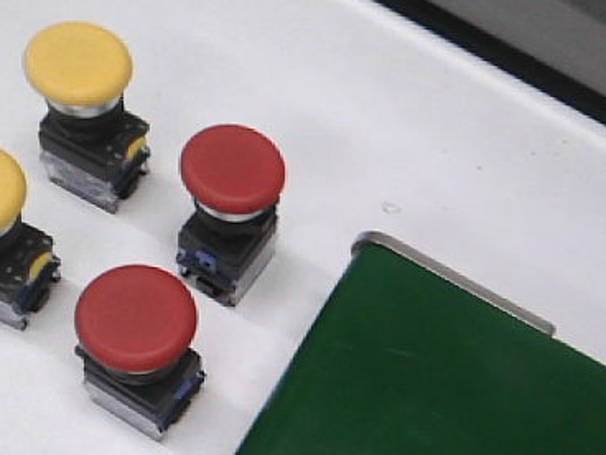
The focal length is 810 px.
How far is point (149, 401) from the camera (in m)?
0.290
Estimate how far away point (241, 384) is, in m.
0.335
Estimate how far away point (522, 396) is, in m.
0.286
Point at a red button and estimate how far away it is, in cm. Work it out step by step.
Position in the image: (135, 312)
Edges: (74, 319), (196, 319)
Size in pixels = 196 - 74 = 122 px
True size ≈ 3.8 cm
Depth = focal length · true size / size in pixels = 810 · 3.8 / 122 = 25.2 cm
